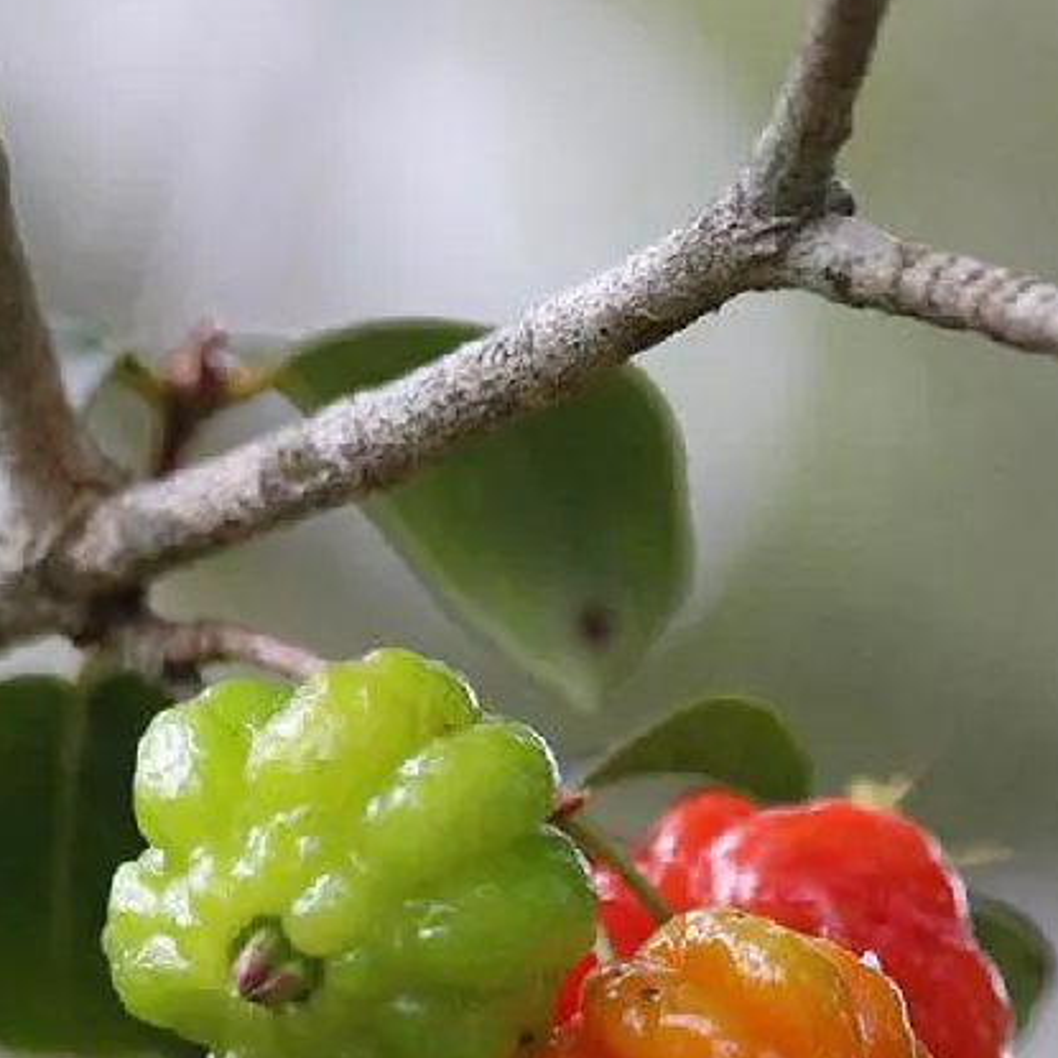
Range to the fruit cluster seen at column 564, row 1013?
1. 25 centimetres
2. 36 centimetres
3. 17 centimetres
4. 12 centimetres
3. 17 centimetres
